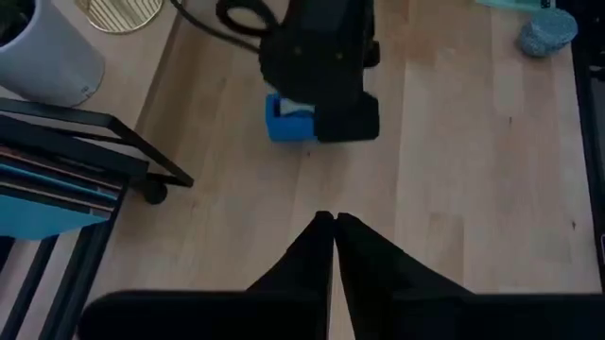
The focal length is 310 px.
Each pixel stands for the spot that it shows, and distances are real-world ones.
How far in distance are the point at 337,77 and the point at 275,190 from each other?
0.227 metres

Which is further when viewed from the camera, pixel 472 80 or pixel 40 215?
pixel 472 80

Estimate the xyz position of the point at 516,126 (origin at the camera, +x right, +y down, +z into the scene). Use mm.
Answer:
(295, -66, 422)

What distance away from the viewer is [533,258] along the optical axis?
1.211 ft

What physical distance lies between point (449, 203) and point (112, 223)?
1.250 feet

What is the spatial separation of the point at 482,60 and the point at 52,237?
608 millimetres

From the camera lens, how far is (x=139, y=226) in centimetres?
39.0

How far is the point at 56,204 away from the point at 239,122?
0.785 ft

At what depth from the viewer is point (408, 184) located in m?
0.400

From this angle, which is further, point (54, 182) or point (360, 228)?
point (54, 182)

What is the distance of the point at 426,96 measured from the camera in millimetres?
438

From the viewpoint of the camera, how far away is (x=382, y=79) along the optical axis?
1.471ft

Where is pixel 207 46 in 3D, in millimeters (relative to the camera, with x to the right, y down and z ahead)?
(-151, -196, 473)

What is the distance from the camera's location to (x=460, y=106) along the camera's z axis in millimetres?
433

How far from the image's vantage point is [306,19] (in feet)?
0.583

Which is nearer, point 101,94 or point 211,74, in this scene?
point 101,94

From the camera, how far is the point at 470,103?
0.433 m

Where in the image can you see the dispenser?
[285, 121]
